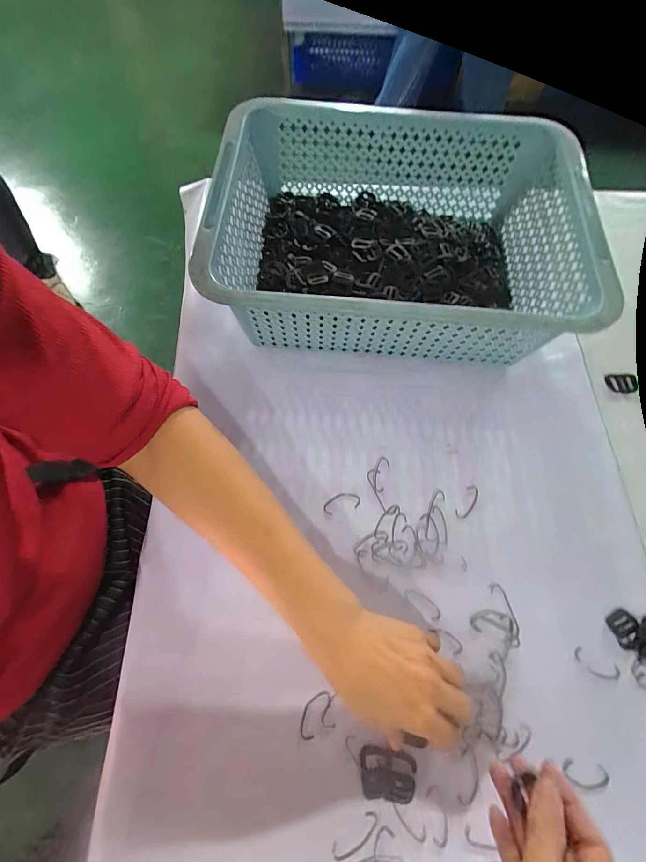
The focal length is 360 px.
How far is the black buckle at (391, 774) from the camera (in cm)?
28.4
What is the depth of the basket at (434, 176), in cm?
40.0
